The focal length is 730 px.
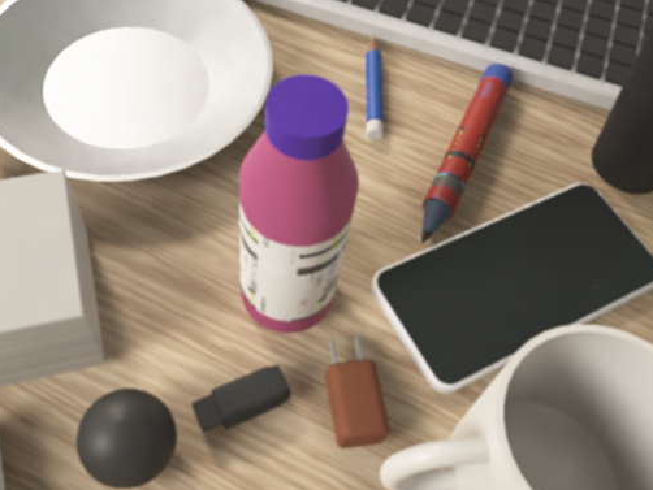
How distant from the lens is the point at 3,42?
0.433 meters

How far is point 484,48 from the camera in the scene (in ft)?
1.557

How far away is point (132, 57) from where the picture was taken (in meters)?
0.456

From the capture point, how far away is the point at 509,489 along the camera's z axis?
0.265 meters

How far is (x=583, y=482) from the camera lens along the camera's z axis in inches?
13.52

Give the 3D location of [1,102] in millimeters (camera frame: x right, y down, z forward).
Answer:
(-186, -82, 412)

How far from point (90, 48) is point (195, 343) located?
213mm

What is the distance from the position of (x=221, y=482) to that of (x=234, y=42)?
10.51 inches

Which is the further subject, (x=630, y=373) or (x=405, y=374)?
(x=405, y=374)

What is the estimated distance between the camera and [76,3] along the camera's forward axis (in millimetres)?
461

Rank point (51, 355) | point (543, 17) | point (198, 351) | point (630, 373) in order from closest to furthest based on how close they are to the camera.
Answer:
point (630, 373), point (51, 355), point (198, 351), point (543, 17)

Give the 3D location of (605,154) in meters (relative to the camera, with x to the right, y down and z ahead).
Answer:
(0.164, -0.054, 0.433)

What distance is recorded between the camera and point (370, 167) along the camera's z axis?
1.422ft

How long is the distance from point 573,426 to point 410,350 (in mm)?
86

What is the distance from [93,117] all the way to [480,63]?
247 millimetres

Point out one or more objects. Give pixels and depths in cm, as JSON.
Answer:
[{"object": "plug", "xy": [242, 399], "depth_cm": 33.6}, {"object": "pen", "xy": [373, 91], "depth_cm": 45.1}, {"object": "mug", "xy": [578, 452], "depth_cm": 35.1}, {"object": "phone", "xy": [513, 283], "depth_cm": 39.1}]

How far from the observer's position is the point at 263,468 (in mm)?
336
